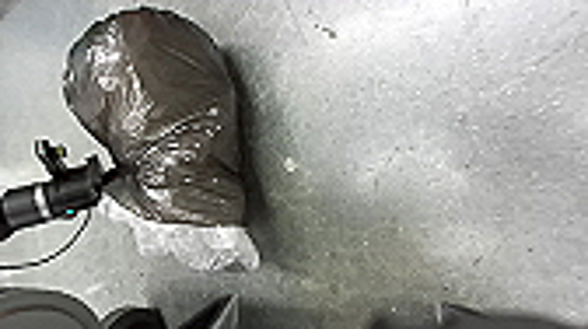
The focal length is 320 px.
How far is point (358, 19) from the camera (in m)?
0.36
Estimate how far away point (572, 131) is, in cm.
26.6
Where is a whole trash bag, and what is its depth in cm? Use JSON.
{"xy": [148, 89], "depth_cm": 35.8}
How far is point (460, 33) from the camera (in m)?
0.31
